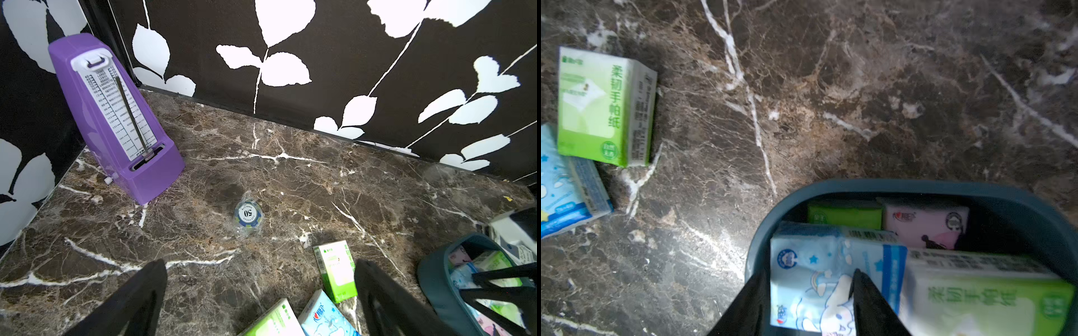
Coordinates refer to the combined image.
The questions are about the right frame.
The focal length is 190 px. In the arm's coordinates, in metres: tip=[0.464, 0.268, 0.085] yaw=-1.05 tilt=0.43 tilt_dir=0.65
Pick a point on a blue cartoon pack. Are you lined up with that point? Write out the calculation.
Blue cartoon pack: at (810, 261)
Where the gripper would land: (808, 276)
Gap right in the image ≈ 0.001 m
Gap up in the image ≈ 0.006 m
Image right, in the arm's axes = (cos(yaw), sin(yaw)) = (cos(-1.05), sin(-1.05)) = (0.498, -0.867)
Image up, in the arm's axes = (-sin(yaw), cos(yaw)) = (0.867, 0.498)
Move = gap right × image right + gap up × image up = 0.001 × (0.498, -0.867) + 0.006 × (0.867, 0.498) = (0.006, 0.002) m
Goal = tip + move = (0.464, 0.268) + (0.006, 0.002) = (0.470, 0.270) m
Distance to move = √(0.006² + 0.002²) = 0.006 m
Lined up (within 0.02 m)? 0.006 < 0.02, so yes
